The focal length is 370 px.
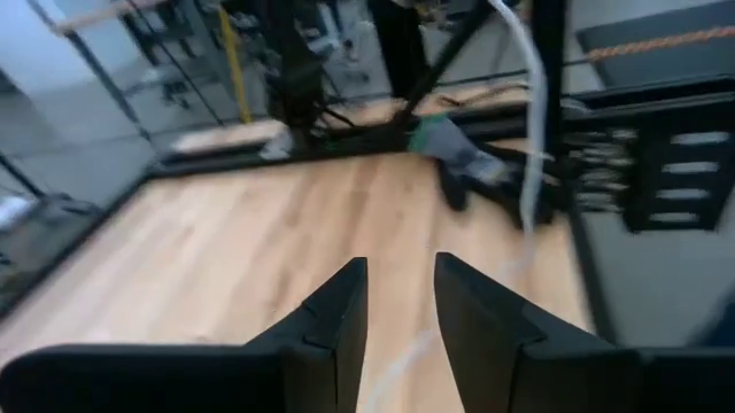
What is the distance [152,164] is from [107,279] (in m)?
0.307

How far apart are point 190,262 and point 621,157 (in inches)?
23.79

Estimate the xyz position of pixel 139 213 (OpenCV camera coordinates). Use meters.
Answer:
(-0.402, 0.007, 0.643)

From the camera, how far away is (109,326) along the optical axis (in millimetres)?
445

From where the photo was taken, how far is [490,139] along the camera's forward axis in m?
0.513

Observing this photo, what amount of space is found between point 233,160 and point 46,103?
6469 mm

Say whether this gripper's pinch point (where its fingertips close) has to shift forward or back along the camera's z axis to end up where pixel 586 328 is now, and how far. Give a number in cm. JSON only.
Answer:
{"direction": "forward", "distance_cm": 18.4}

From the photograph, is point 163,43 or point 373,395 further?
point 163,43

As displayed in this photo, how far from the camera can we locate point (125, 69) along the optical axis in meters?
3.822

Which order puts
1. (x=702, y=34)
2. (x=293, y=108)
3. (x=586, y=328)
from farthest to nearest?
(x=702, y=34)
(x=293, y=108)
(x=586, y=328)

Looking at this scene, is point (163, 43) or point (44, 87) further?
point (44, 87)

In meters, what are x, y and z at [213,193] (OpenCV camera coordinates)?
(-0.267, -0.028, 0.629)

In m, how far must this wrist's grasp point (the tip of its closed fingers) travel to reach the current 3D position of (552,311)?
0.257

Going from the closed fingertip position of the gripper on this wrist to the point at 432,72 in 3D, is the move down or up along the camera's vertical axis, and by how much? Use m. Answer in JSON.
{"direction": "up", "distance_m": 0.197}

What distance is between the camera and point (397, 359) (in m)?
0.316

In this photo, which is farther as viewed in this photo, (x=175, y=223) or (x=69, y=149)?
(x=69, y=149)

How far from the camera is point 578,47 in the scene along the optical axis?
2.215m

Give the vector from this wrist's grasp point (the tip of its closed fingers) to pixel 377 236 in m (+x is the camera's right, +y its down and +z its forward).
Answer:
(-0.002, 0.013, 0.329)

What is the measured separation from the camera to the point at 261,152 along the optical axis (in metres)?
0.665

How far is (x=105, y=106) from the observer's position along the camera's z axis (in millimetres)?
4352

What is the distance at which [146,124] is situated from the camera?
3.490 metres

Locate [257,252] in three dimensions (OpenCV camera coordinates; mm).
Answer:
(-144, 55, 476)

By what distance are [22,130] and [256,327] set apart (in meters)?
5.873

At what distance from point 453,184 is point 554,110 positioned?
0.162 metres

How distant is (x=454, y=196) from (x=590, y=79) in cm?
189.4

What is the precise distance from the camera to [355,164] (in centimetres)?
57.3

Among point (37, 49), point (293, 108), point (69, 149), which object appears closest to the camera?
point (293, 108)
